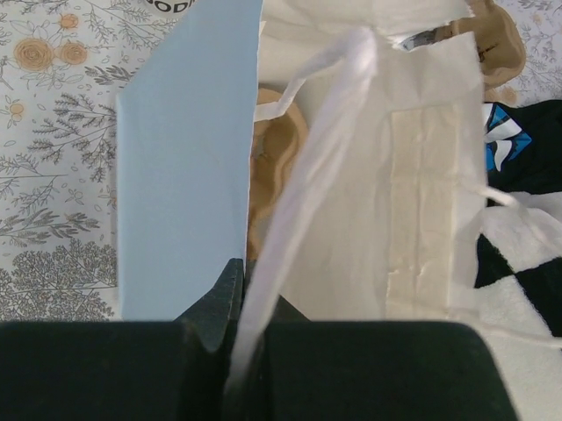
Depth ordering question: pixel x=493, y=214 in front of pixel x=529, y=46 relative to the camera?
1: No
2: Yes
2
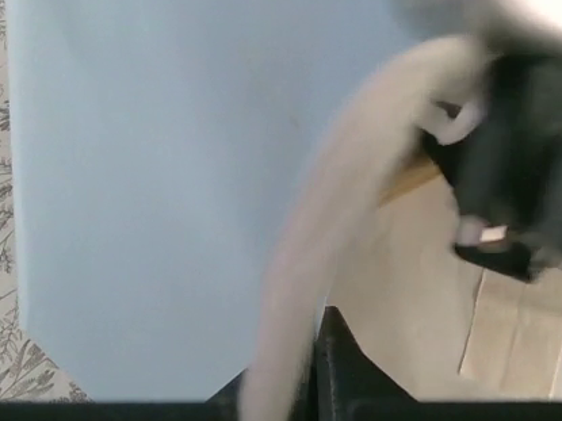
Depth ordering question: pixel x=16, y=360 in front of pixel x=333, y=377 relative to the camera?
1: Yes
2: No
2
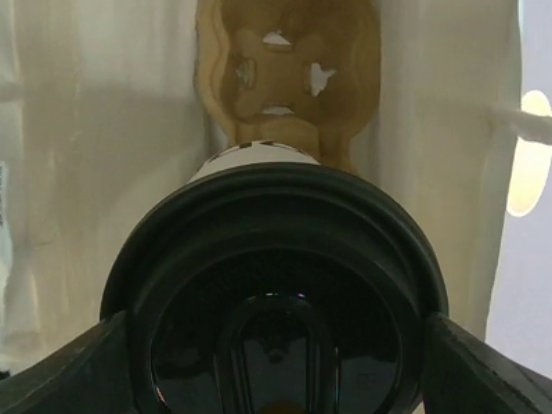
Depth ordering question: pixel x=383, y=263 in front of pixel x=190, y=119 relative to the camera?
1: Yes
2: No
1
